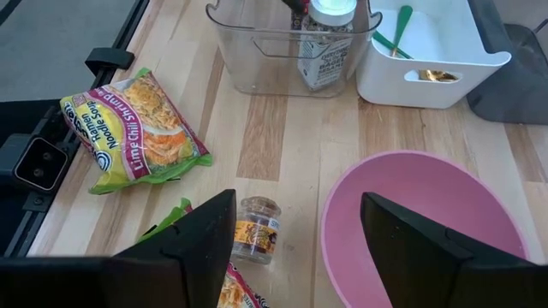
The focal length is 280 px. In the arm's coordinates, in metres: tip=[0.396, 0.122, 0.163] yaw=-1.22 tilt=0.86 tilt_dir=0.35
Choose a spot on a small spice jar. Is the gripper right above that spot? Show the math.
Small spice jar: pixel (255, 230)
Spot straight below the gripper: (285, 263)
Offset right in the picture ≈ -0.027 m
Offset up in the picture ≈ 0.022 m
Picture right, in the arm's axes = (cos(yaw), sin(yaw)) = (cos(-1.22), sin(-1.22)) = (0.344, -0.939)
Picture up, in the arm's axes = (-sin(yaw), cos(yaw)) = (0.939, 0.344)
Move = offset right × picture right + offset up × picture up = -0.027 × (0.344, -0.939) + 0.022 × (0.939, 0.344) = (0.011, 0.033) m
Target = tip + move = (0.396, 0.122) + (0.011, 0.033) = (0.407, 0.155) m
Length of the move = √(0.011² + 0.033²) = 0.035 m
Lined up (within 0.02 m)? 0.035 ≥ 0.02, so no
